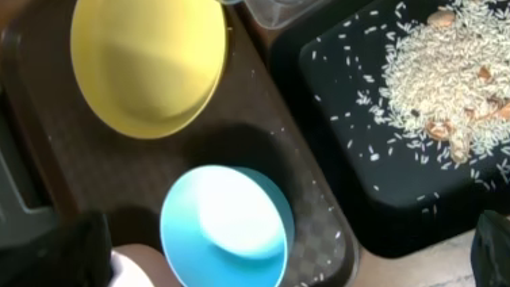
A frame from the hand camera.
In a list sorted by increasing x-coordinate, would an object exactly at the image centre come before or after the black tray at pixel (414,203)? before
Looking at this photo directly, which side of the picture is the black tray at pixel (414,203) on, left or right? right
